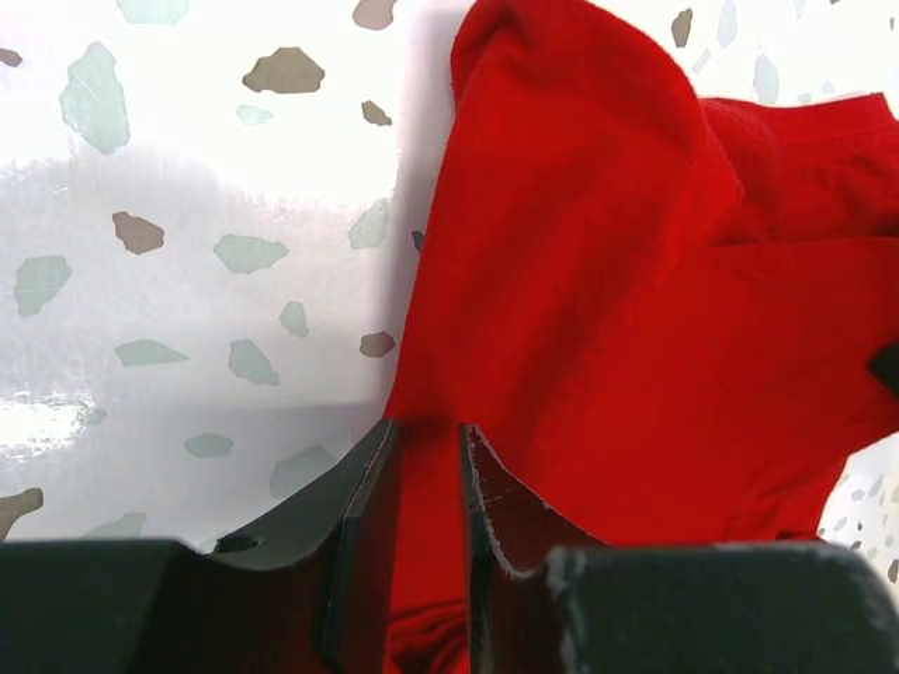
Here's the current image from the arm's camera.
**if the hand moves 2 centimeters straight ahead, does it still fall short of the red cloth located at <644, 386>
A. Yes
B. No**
A.

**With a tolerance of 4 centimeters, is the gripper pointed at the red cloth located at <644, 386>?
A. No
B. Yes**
A.

